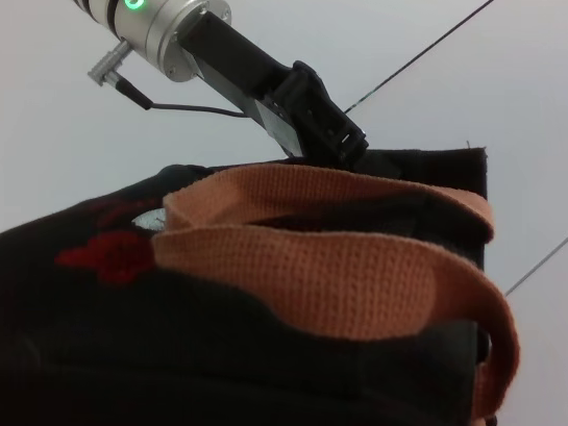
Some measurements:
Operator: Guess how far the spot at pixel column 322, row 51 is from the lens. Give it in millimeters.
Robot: ~844 mm
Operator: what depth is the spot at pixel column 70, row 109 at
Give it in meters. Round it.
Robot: ~0.73 m
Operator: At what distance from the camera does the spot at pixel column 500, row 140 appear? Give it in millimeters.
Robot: ~784 mm
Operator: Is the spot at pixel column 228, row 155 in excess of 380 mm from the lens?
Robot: yep
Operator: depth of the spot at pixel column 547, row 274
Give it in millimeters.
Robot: ~653 mm
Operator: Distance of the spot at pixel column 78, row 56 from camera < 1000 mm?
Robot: yep
